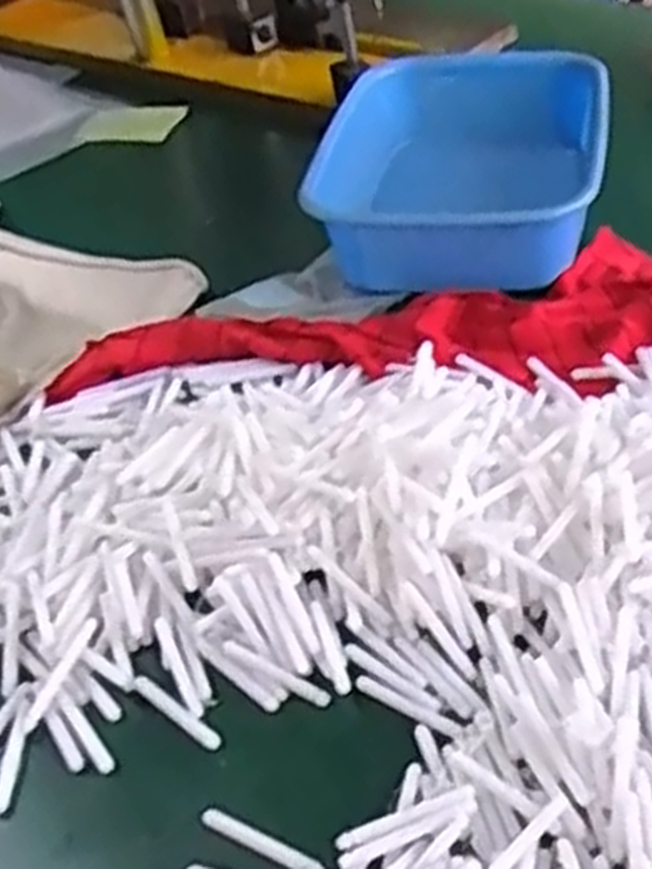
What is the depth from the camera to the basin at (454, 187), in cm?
86.9
